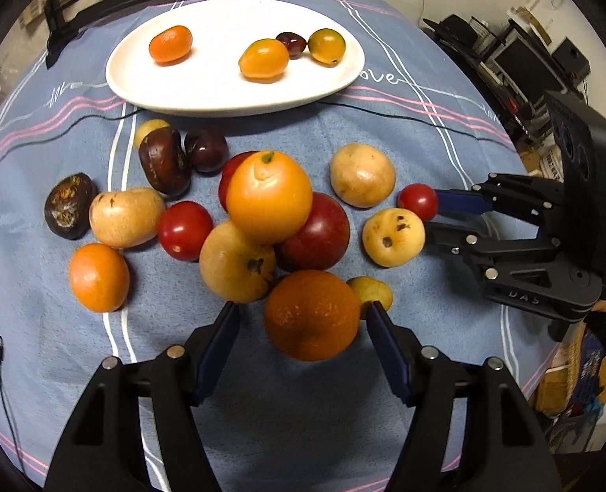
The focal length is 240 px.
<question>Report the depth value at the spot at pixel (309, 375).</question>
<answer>0.122 metres.</answer>
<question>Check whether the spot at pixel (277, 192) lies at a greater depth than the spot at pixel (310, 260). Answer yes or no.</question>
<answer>No.</answer>
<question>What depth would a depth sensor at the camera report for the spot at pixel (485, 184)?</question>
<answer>0.143 metres.</answer>
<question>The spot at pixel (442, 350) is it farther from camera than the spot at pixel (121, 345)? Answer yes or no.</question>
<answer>Yes.</answer>
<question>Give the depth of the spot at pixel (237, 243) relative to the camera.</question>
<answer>0.107 metres.</answer>
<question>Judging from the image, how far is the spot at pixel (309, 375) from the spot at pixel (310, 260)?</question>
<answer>0.066 metres.</answer>
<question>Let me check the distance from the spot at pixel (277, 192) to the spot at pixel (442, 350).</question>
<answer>0.161 metres.</answer>
